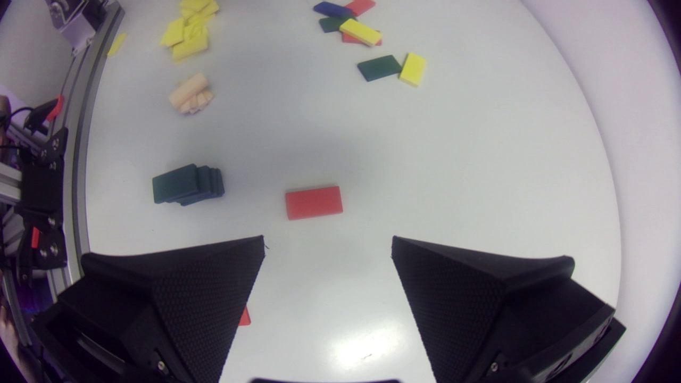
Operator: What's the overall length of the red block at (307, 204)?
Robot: Around 0.042 metres, longest side.
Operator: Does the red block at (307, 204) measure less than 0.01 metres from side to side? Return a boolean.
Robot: False
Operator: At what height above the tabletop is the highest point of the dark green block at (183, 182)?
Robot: Its top is 0.029 metres up.
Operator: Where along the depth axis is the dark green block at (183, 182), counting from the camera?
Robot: Approximately 0.157 metres.
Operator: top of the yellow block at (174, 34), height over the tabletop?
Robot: Its top is 0.029 metres up.
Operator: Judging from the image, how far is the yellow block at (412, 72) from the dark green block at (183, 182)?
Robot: roughly 0.229 metres
